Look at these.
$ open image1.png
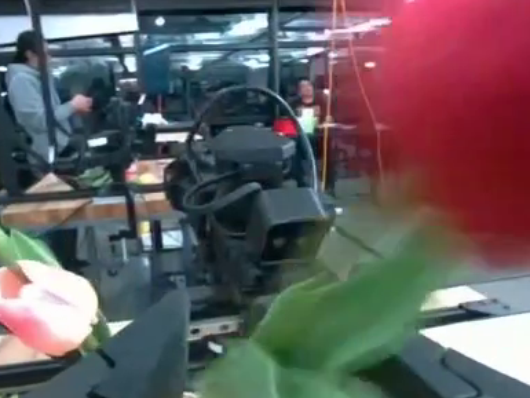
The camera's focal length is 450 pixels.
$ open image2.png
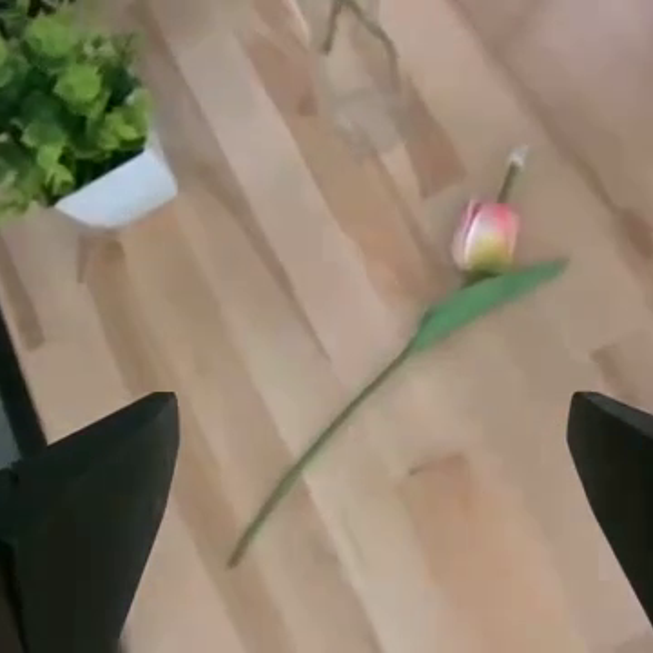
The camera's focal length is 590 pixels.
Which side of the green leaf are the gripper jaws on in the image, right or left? Left.
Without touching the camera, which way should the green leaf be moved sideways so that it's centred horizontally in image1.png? Right.
